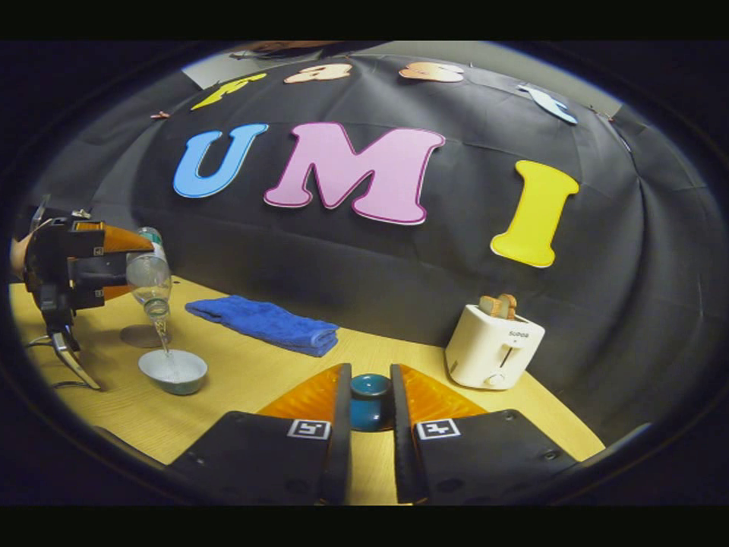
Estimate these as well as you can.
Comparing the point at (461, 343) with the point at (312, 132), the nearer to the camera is the point at (461, 343).
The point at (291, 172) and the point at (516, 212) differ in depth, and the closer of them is the point at (516, 212).
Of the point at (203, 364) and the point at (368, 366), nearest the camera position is the point at (203, 364).
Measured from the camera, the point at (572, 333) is 47.0 centimetres away.
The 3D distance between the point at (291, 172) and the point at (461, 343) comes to 60.2 centimetres.
